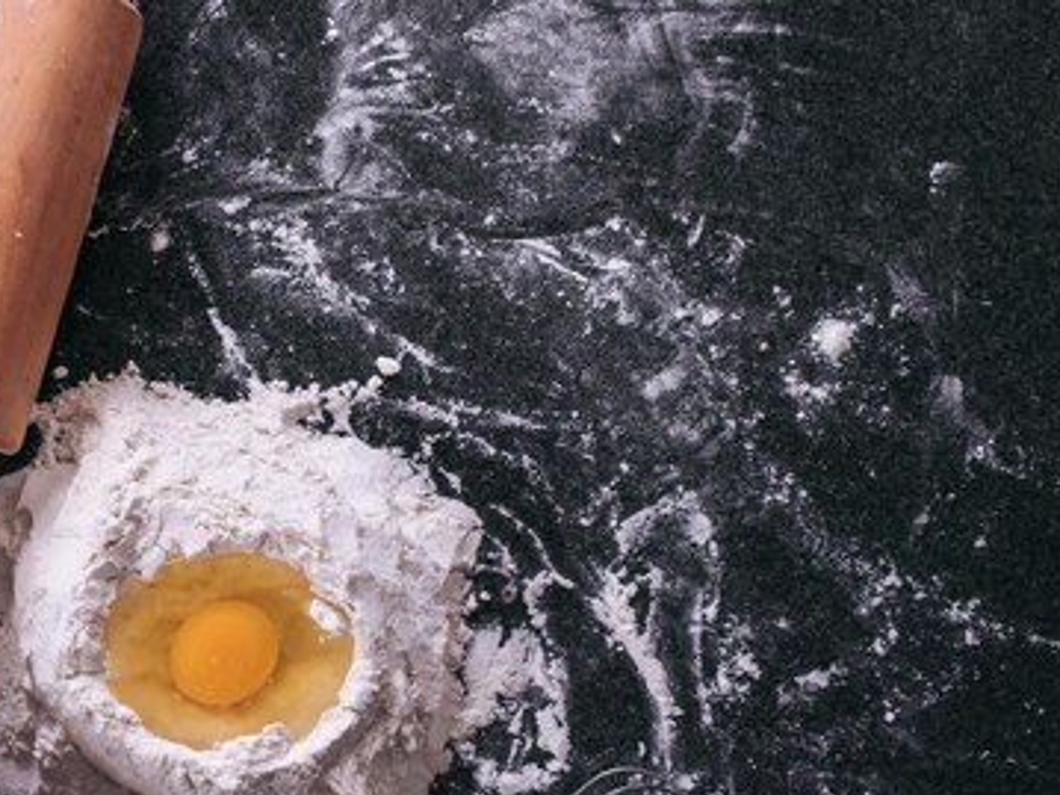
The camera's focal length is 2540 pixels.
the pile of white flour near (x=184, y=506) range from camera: 0.805 meters.
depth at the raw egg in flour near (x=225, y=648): 0.809 meters.
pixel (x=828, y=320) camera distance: 0.843 meters.
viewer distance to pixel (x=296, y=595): 0.816 meters.
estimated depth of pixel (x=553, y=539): 0.843 meters.
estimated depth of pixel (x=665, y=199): 0.843 meters.
